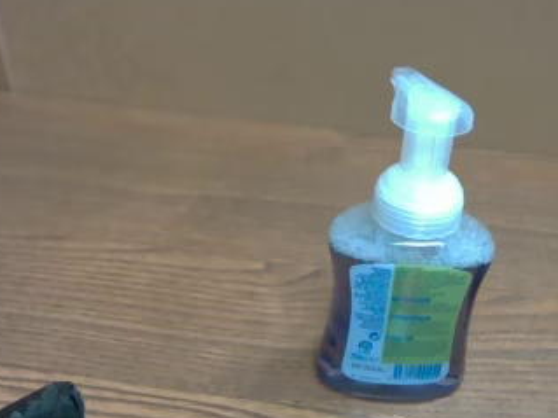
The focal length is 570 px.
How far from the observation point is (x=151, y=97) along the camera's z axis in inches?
25.26

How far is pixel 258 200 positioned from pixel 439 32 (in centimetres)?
24.5

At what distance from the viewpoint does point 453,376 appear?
0.996ft

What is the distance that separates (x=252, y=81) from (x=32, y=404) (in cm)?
54.4

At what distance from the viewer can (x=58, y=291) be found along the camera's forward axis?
1.275 feet

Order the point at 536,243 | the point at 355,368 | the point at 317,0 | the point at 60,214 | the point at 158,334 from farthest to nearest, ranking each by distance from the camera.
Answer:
1. the point at 317,0
2. the point at 60,214
3. the point at 536,243
4. the point at 158,334
5. the point at 355,368

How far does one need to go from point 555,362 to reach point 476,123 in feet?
1.035

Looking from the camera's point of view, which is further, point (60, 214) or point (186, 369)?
point (60, 214)

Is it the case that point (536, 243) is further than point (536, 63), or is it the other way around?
point (536, 63)

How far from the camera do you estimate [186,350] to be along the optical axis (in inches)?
13.47

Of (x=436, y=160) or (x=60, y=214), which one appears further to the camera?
(x=60, y=214)

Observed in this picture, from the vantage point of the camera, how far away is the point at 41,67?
651mm

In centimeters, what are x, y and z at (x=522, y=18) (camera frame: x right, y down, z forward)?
(23.3, -18.4, 51.7)

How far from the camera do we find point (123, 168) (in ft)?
1.756

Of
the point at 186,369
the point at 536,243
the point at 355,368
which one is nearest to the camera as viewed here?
the point at 355,368

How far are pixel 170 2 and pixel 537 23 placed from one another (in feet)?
1.181

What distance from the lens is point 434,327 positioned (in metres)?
0.275

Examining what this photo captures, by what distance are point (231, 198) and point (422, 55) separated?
0.791 feet

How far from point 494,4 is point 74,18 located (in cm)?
42.0

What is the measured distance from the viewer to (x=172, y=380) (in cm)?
32.3

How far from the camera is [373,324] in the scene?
0.279 metres

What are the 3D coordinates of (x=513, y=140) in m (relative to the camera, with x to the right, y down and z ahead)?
(0.251, -0.073, 0.579)

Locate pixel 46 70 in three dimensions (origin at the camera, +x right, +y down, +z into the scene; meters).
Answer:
(-0.245, -0.148, 0.653)
